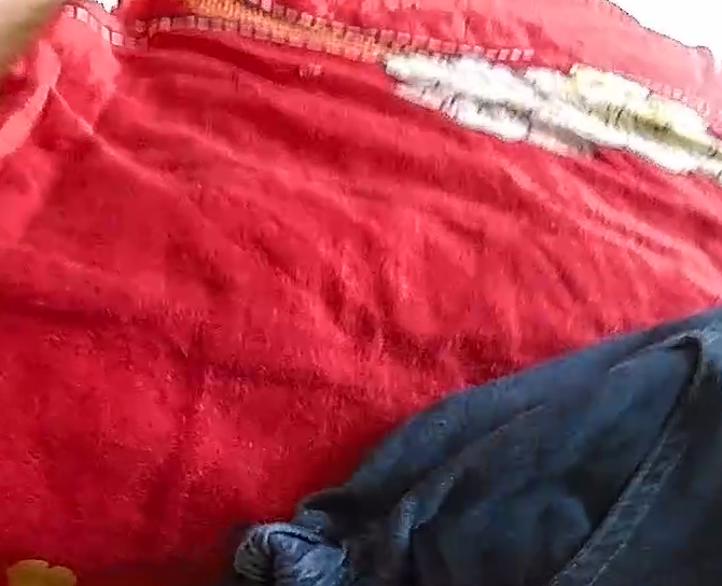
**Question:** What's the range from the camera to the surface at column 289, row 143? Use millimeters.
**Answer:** 222 mm

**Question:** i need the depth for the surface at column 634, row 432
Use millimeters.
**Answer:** 136 mm

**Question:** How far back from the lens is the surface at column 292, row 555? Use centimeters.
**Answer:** 10.6 cm

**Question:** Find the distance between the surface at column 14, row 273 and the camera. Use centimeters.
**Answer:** 14.1 cm

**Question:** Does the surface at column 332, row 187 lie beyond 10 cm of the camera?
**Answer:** yep

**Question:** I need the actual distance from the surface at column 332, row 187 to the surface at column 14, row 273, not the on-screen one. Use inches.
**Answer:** 3.8 in

